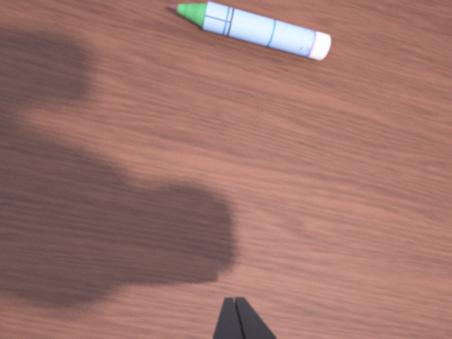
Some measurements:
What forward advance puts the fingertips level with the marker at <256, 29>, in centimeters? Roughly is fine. Something like 4 cm.
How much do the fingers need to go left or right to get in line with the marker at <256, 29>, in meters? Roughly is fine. Around 0.02 m right.
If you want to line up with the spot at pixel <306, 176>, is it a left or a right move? Confirmed: right.
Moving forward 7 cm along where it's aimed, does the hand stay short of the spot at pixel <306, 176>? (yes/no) No
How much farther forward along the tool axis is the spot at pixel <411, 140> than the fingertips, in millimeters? Close to 58 mm.
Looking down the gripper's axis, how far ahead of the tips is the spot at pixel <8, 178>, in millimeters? About 20 mm, forward only.
